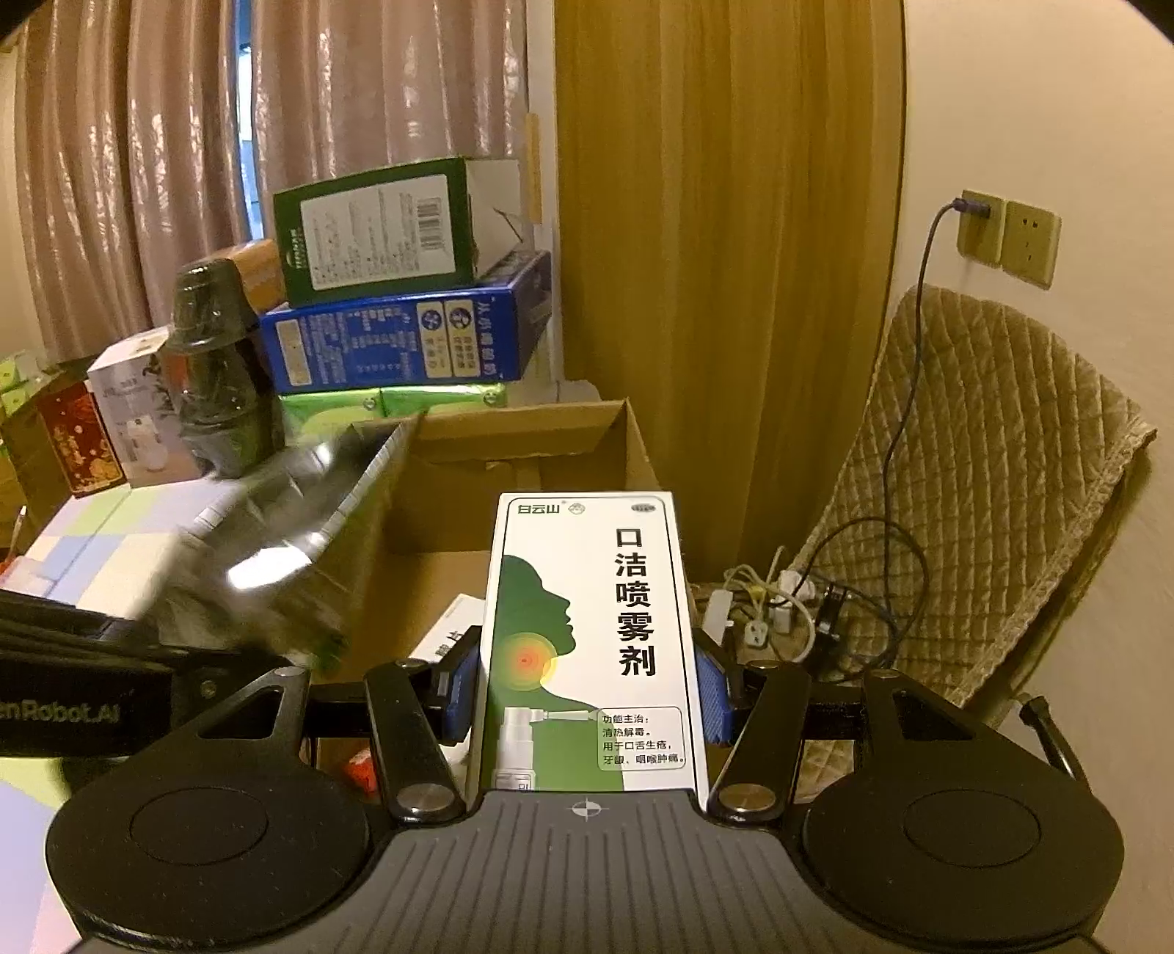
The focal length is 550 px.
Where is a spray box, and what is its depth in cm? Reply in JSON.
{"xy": [588, 697], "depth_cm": 10.9}
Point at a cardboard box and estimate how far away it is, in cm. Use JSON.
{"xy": [417, 227], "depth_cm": 42.3}
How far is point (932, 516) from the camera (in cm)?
57.0
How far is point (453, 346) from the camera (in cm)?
48.2
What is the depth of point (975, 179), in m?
0.45
